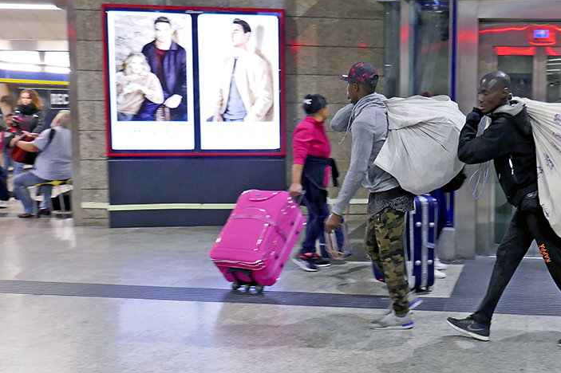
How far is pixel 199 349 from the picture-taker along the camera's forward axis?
4.33m

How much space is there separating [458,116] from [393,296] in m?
1.21

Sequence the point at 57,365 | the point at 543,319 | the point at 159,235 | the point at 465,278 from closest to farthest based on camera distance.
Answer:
1. the point at 57,365
2. the point at 543,319
3. the point at 465,278
4. the point at 159,235

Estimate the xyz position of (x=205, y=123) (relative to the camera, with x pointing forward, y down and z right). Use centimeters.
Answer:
(881, -76, -91)

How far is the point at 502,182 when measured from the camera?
434 centimetres

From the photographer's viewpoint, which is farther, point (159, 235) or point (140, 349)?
point (159, 235)

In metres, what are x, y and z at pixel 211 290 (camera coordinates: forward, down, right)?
(5.81, 0.83, -0.55)

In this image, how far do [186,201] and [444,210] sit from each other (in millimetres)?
3497

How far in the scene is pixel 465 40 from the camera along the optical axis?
6.71 metres

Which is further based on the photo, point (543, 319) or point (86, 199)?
point (86, 199)

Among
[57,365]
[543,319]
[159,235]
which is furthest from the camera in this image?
[159,235]

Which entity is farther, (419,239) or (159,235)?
(159,235)

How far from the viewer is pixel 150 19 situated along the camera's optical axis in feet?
28.2

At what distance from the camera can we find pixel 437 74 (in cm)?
688

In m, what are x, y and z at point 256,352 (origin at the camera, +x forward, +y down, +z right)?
(4.27, 0.98, -0.14)

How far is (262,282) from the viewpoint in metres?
5.60

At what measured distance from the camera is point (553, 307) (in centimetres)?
516

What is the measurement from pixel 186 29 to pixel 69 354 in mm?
5219

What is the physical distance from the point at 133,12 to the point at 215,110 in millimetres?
1483

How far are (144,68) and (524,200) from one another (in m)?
5.59

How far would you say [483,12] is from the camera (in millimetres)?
6670

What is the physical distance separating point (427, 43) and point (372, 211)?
2.89 m

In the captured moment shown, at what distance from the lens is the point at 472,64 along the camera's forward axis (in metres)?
6.72
